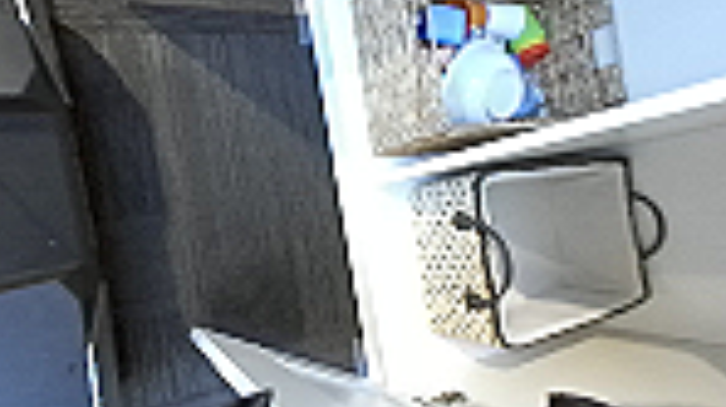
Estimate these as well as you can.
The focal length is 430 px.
pixel x=174, y=355 vs pixel x=659, y=228 nearer	pixel x=174, y=355
pixel x=424, y=223 depth from viewpoint (m)	0.83
farthest of pixel x=179, y=36 and pixel x=2, y=100	pixel x=179, y=36
sensor-to-pixel x=414, y=286 distance (m)	0.86
pixel x=581, y=100 camera range (m)	0.93
pixel x=414, y=286 to pixel x=174, y=355 straight line (m)	0.46
